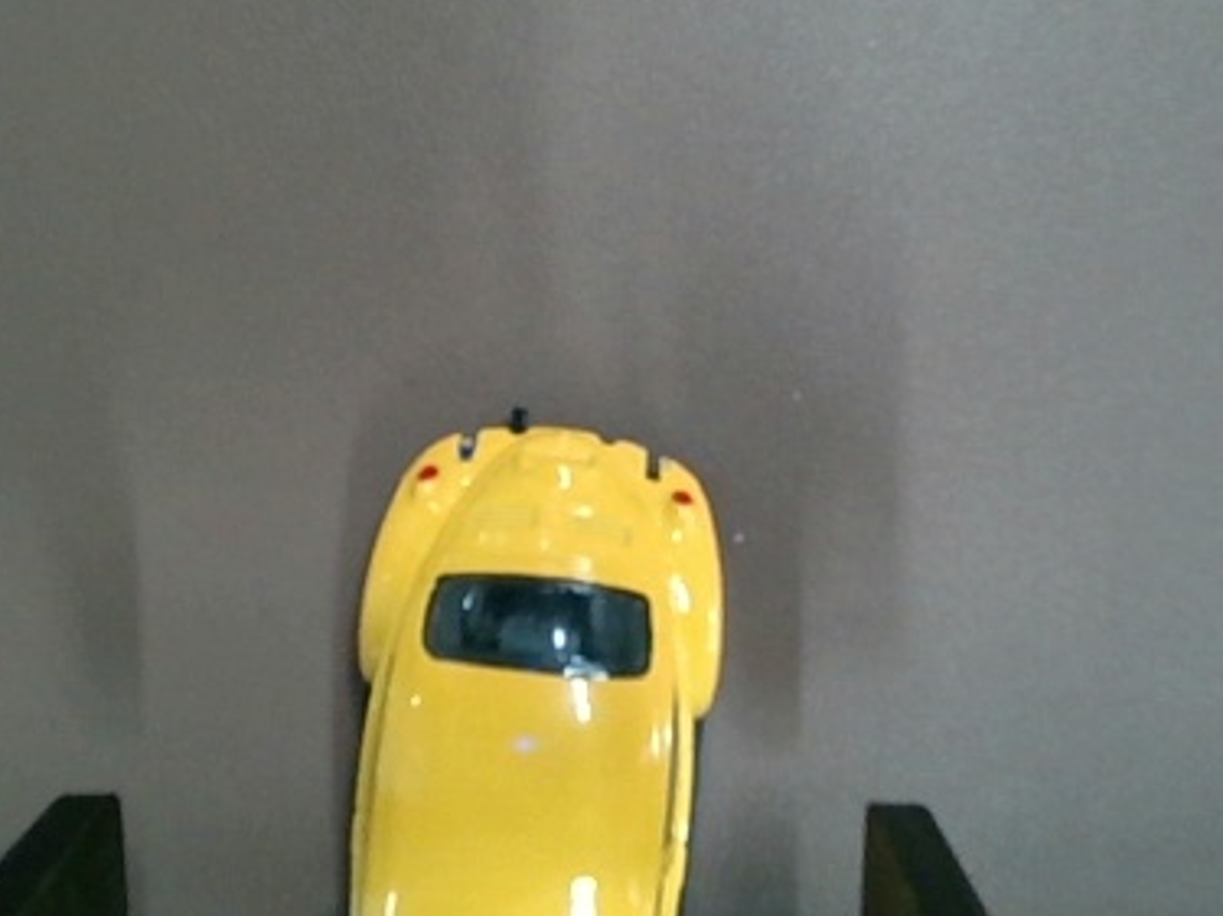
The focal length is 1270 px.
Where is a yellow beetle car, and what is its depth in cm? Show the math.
Pixel: (539, 637)
Edges: (361, 774), (688, 806)
Size in the image = √((688 - 361)² + (806 - 774)²) = 329 px
Physical size ≈ 3.8 cm
Depth = focal length × physical size / size in the image = 1270 × 3.8 / 329 = 14.7 cm
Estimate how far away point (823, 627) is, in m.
0.174
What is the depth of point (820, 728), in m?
0.175
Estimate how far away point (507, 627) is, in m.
0.144
